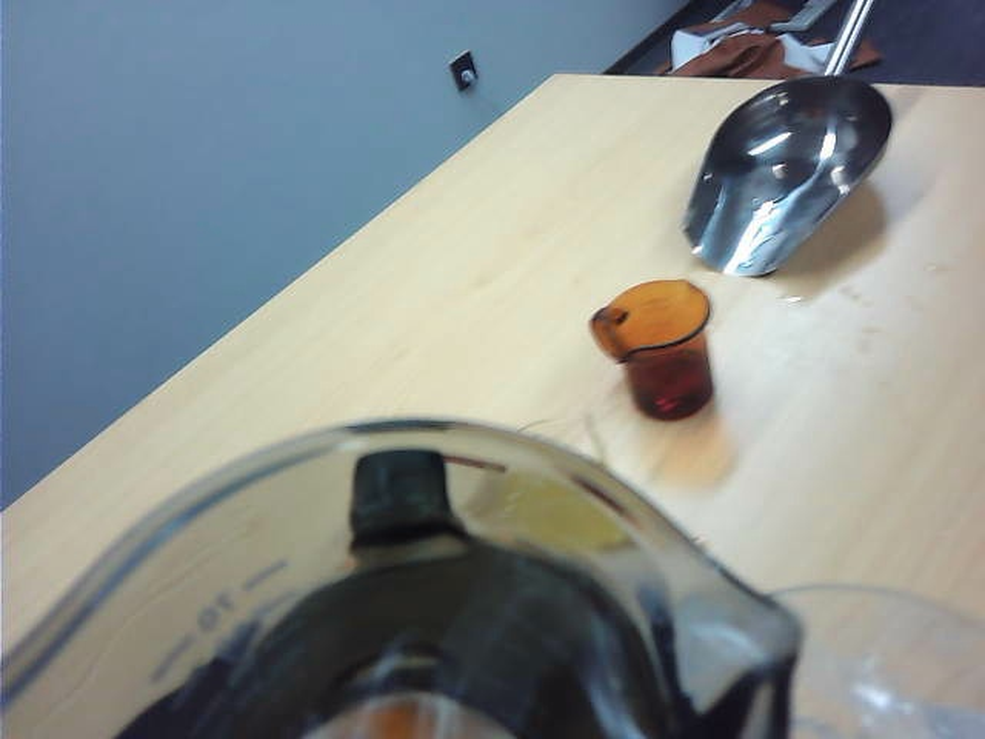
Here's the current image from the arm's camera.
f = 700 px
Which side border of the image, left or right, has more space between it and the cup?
left
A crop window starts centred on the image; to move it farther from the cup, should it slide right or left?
left
